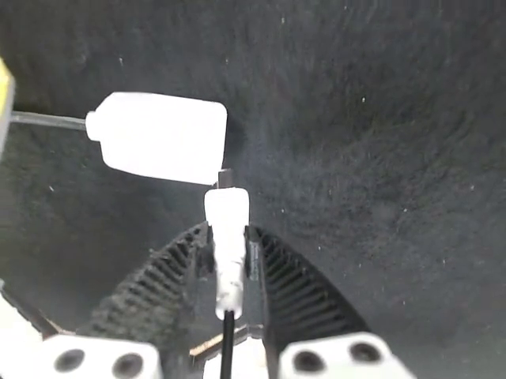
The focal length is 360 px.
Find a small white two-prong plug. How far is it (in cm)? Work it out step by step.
Position in the image: (227, 229)
Edges: (226, 189), (226, 309)
Apparent size = 309 - 189 = 120 px
Real size ≈ 4.1 cm
Distance from the camera = focal length * real size / apparent size = 360 * 4.1 / 120 = 12.3 cm
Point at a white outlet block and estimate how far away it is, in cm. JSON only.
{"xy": [162, 146], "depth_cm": 14.1}
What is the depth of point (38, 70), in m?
0.14
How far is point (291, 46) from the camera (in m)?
0.14
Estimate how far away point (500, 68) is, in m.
0.14
